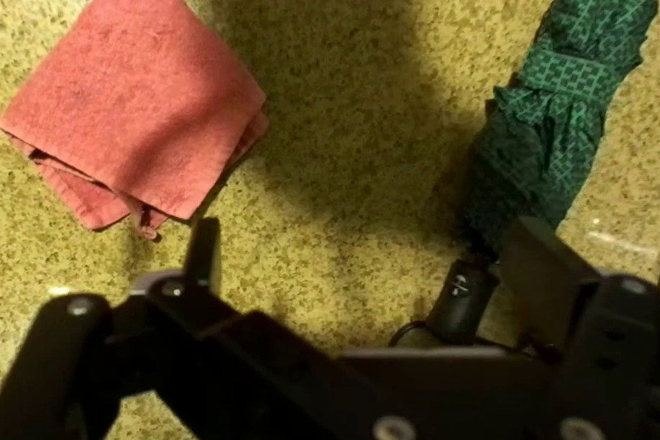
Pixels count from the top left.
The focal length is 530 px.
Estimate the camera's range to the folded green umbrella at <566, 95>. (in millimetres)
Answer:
The distance between the camera and the folded green umbrella at <566, 95> comes out to 351 millimeters.
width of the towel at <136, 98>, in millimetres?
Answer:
The span of the towel at <136, 98> from edge to edge is 156 millimeters.
